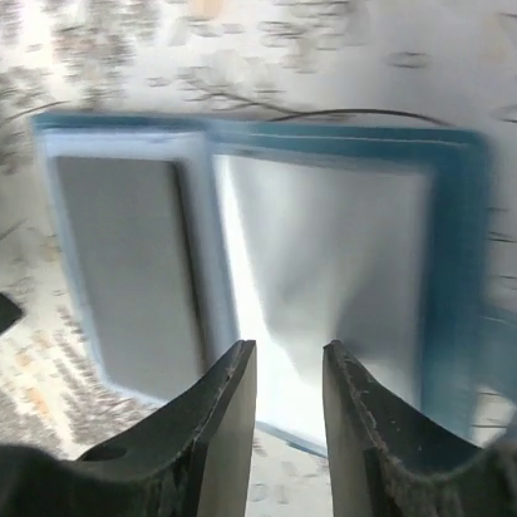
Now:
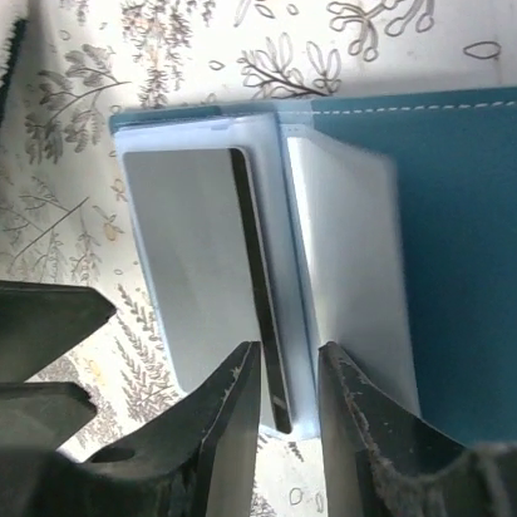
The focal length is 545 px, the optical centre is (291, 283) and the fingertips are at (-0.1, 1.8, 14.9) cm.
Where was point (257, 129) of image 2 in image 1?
[191, 145]
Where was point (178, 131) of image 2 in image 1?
[113, 140]
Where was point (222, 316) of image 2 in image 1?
[155, 319]
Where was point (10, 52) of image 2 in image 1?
out of view
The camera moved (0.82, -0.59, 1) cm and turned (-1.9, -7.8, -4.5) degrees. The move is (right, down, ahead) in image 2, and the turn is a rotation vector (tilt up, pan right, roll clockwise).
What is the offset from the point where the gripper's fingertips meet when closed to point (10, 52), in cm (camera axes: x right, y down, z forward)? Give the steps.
In image 1: out of view, so can't triangulate
Depth by eye ≈ 19.7 cm
Right of the camera ≈ -10.3 cm
Down from the camera ≈ -8.5 cm
From the fingertips = (right, down, depth) - fingertips = (-10.3, -8.5, 19.7) - (-0.1, 1.8, 14.9) = (-10.2, -10.3, 4.8) cm
Between the fingers? no
